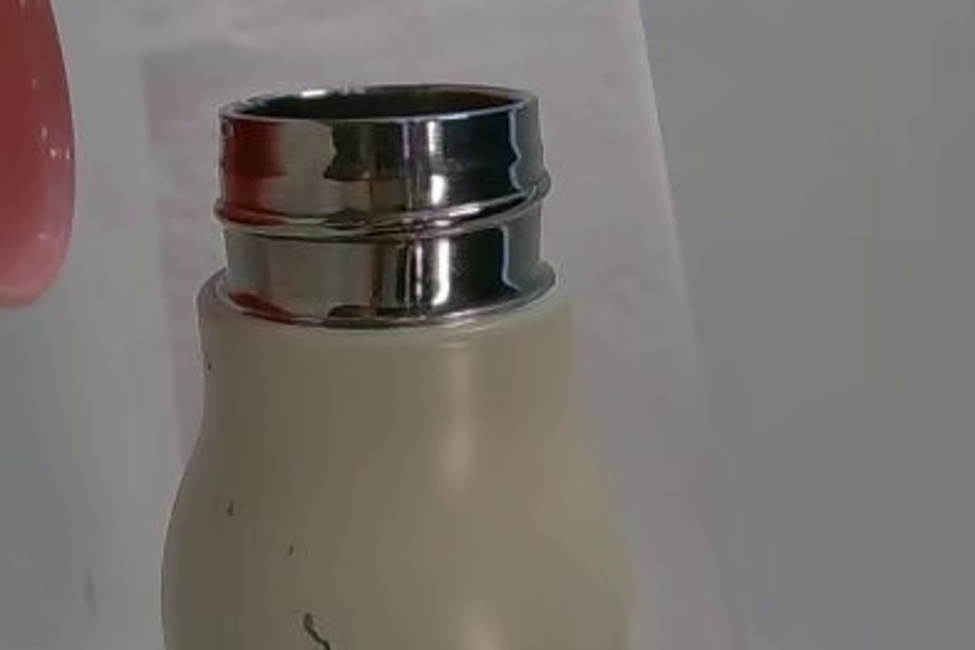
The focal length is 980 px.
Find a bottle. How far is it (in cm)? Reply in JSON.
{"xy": [395, 609], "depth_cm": 12.1}
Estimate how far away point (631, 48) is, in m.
0.61
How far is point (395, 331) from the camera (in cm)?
11.3
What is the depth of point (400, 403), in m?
0.12
